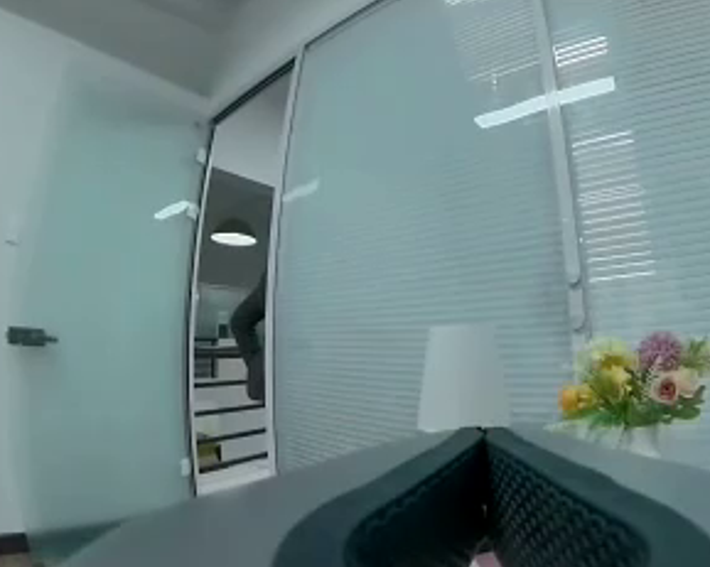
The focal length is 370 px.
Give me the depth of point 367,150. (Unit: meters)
1.21 m.
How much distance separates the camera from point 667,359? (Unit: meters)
0.38 m.
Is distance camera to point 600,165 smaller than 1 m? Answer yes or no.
Yes.
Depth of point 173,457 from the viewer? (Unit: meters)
2.01 m.
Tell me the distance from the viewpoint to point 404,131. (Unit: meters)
1.11 m.
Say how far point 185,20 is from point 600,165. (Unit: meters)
2.80 m.
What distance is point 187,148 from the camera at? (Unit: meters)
2.23 m.
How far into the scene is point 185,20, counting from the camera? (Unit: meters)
2.25 m.
